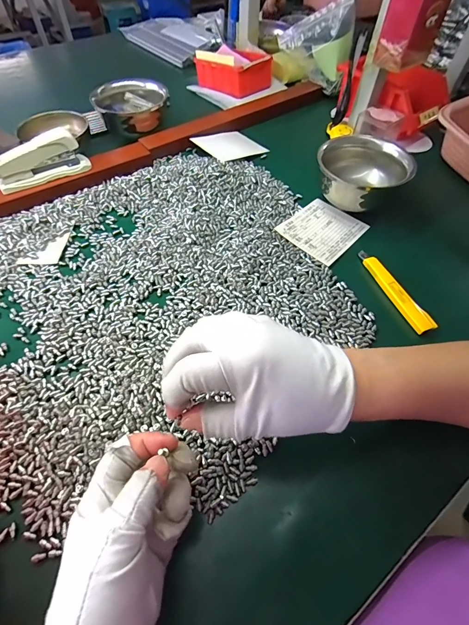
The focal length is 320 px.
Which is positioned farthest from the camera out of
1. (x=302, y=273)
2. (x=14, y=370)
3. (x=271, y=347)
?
(x=302, y=273)

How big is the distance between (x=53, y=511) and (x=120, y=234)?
321 mm

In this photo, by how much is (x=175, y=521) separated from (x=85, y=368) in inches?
7.24

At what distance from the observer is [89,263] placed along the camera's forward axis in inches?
15.80

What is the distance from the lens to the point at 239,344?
0.194m

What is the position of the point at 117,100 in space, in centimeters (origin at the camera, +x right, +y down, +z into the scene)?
(-20.4, -36.9, 55.3)

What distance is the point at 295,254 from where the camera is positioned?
41.1 centimetres

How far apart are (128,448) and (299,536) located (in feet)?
0.498

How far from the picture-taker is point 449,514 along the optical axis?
0.441 meters

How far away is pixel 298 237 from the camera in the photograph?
16.76 inches

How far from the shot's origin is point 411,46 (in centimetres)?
43.6

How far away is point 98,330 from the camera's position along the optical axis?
0.345 m

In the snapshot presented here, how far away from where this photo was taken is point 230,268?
390 millimetres

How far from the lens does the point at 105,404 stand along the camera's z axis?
0.960ft

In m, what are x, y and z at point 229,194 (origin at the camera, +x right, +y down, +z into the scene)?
(-0.007, -0.173, 0.468)

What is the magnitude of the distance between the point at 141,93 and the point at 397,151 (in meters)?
0.432

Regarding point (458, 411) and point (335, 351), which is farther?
point (458, 411)

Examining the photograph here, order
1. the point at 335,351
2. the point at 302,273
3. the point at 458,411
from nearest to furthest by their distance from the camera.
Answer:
the point at 335,351 → the point at 458,411 → the point at 302,273

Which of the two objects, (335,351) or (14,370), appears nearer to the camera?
(335,351)

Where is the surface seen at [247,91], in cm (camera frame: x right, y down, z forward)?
(2.5, -42.6, 61.3)

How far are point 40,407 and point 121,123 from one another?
18.70 inches

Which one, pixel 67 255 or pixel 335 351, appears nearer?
pixel 335 351

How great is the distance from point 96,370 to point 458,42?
2.877 ft
